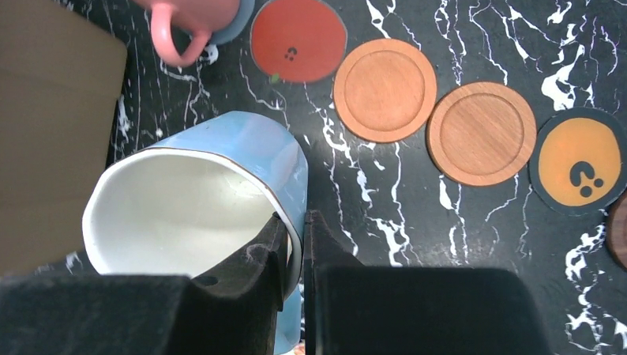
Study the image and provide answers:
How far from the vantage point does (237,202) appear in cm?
18.9

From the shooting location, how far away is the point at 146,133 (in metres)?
0.330

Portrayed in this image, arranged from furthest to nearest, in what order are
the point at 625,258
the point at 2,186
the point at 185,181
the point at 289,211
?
the point at 625,258 > the point at 2,186 > the point at 185,181 > the point at 289,211

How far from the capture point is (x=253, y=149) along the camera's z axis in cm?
13.8

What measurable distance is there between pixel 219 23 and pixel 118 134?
5.80 inches

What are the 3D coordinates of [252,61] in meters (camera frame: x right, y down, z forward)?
(-0.057, -0.107, 0.316)

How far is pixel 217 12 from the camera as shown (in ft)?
0.898

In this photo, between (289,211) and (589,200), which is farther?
(589,200)

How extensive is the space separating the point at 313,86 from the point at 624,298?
328 mm

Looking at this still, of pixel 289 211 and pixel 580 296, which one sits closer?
pixel 289 211

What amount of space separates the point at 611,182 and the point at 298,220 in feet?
0.994

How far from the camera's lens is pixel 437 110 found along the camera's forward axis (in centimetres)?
29.4

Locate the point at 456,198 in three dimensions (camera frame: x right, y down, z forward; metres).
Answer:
(0.127, 0.018, 0.303)

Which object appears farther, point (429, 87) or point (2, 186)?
point (429, 87)

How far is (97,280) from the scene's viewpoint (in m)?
0.033

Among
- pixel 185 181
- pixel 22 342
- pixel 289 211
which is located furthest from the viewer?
pixel 185 181

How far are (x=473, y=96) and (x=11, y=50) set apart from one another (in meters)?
0.331

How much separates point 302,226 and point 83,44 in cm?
24.9

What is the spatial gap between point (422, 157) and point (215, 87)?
0.201 m

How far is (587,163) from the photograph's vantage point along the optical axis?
0.289 m

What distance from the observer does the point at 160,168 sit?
0.475ft

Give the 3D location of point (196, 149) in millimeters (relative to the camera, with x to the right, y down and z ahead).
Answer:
(-41, -10, 118)

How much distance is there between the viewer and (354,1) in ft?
0.994
